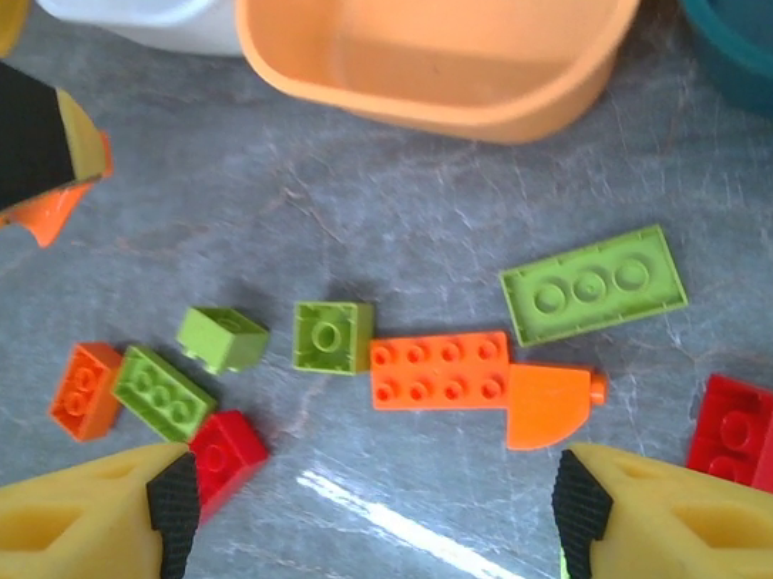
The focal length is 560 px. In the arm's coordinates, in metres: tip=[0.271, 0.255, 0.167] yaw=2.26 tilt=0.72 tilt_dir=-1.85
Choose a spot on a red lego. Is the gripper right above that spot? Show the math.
Red lego: at (229, 451)
Going straight down, the gripper lands at: (526, 392)
Gap right in the picture ~ -0.146 m
Gap up in the picture ~ -0.038 m
Picture right, in the arm's axes = (cos(yaw), sin(yaw)) = (cos(2.26), sin(2.26)) = (-0.636, 0.772)
Picture up, in the arm's axes = (-sin(yaw), cos(yaw)) = (-0.772, -0.636)
Move = gap right * picture right + gap up * picture up = -0.146 * (-0.636, 0.772) + (-0.038) * (-0.772, -0.636) = (0.122, -0.089) m
Target = tip + move = (0.271, 0.255) + (0.122, -0.089) = (0.393, 0.166) m
Distance to move = sqrt(0.122**2 + (-0.089)**2) = 0.151 m
Lined up (within 0.02 m)? 0.151 >= 0.02, so no
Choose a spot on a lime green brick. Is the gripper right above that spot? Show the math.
Lime green brick: at (333, 333)
Going straight down, the gripper lands at: (526, 392)
Gap right in the picture ~ -0.092 m
Gap up in the picture ~ 0.021 m
Picture right, in the arm's axes = (cos(yaw), sin(yaw)) = (cos(2.26), sin(2.26)) = (-0.636, 0.772)
Picture up, in the arm's axes = (-sin(yaw), cos(yaw)) = (-0.772, -0.636)
Move = gap right * picture right + gap up * picture up = -0.092 * (-0.636, 0.772) + 0.021 * (-0.772, -0.636) = (0.042, -0.084) m
Target = tip + move = (0.271, 0.255) + (0.042, -0.084) = (0.313, 0.171) m
Distance to move = sqrt(0.042**2 + (-0.084)**2) = 0.094 m
Lined up (within 0.02 m)? 0.094 >= 0.02, so no
